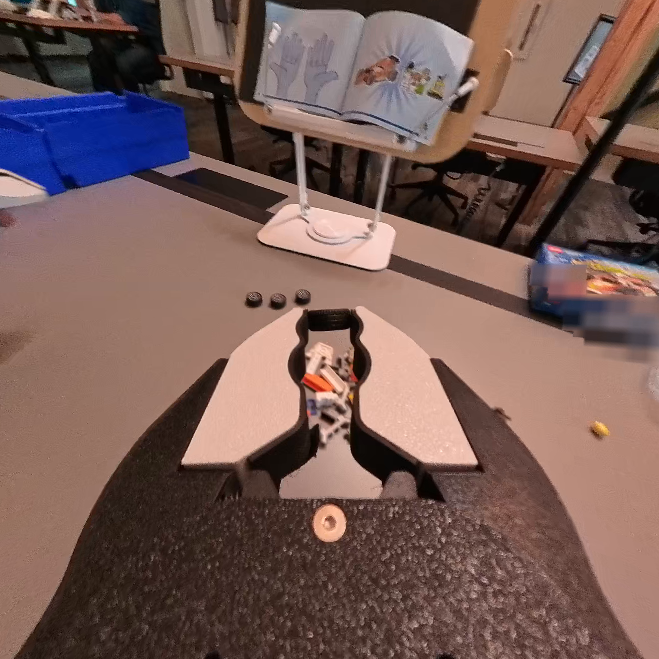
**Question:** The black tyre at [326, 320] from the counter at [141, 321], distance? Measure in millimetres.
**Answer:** About 296 mm apart.

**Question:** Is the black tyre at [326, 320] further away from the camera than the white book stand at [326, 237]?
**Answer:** no

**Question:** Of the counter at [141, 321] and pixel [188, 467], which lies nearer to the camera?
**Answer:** It looks like pixel [188, 467] is nearer.

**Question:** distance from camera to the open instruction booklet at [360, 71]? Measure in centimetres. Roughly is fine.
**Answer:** 33 cm, roughly.

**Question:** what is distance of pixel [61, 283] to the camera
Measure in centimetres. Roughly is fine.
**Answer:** It's about 36 cm away.

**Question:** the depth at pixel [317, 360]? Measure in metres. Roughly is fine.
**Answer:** Pixel [317, 360] sits about 0.30 m away.

